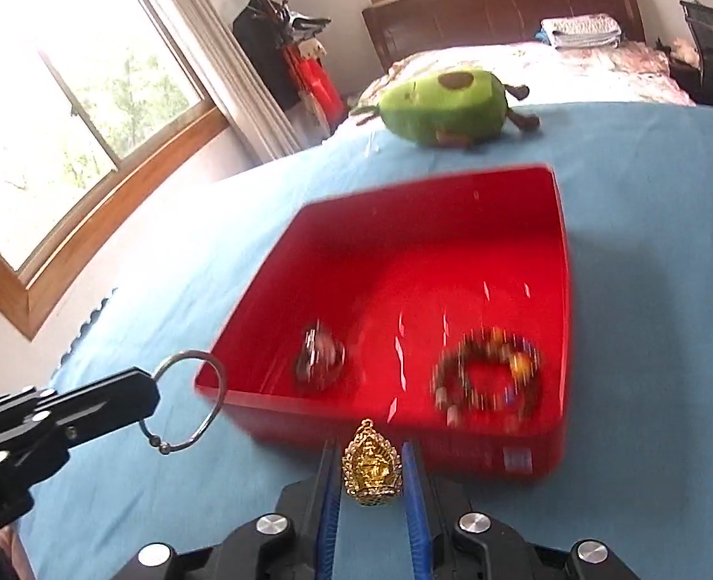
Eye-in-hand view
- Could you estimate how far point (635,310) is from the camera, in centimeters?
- Roughly 22.7 centimeters
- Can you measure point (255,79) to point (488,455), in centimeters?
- Roughly 218.6 centimeters
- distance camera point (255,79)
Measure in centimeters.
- Roughly 186.0 centimeters
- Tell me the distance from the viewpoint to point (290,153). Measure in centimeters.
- Roughly 211.6 centimeters
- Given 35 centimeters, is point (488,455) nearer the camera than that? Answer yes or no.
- Yes
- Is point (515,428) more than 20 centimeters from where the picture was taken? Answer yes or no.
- No
